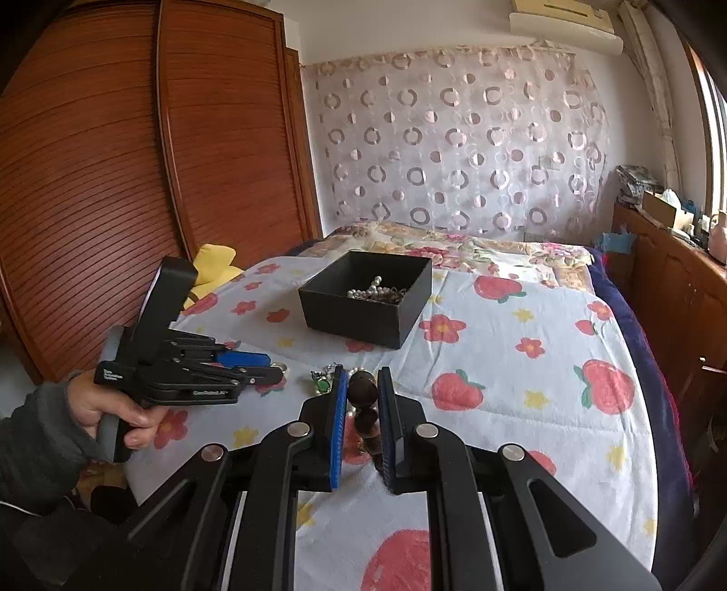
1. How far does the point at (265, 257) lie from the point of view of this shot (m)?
approx. 1.236 m
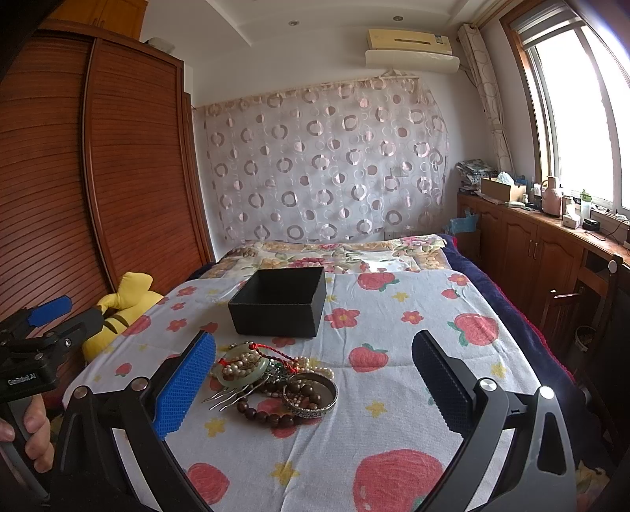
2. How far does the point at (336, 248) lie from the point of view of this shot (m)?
approx. 1.495 m
